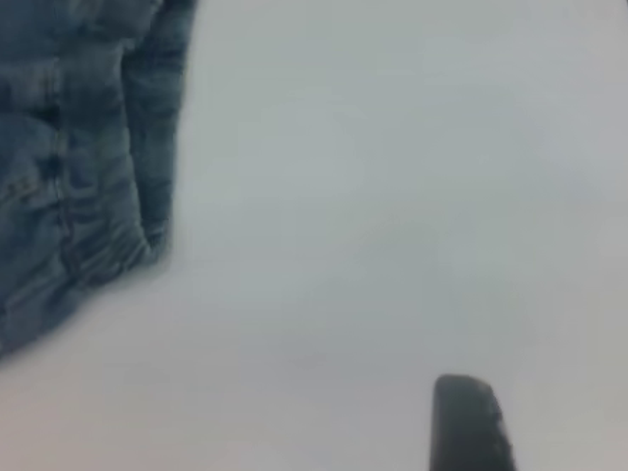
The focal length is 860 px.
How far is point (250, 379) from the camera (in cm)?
41.9
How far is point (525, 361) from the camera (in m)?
0.411
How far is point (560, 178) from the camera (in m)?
0.460
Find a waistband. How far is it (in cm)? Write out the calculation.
Position in the image: (148, 138)
Opposite edges: (58, 113), (176, 128)
Span in the image = √((176 − 58)² + (128 − 113)²) = 119 px
Physical span ≈ 6.9 cm
Distance from the camera = focal length × physical span ÷ span in the image = 860 × 6.9 ÷ 119 = 49.9 cm
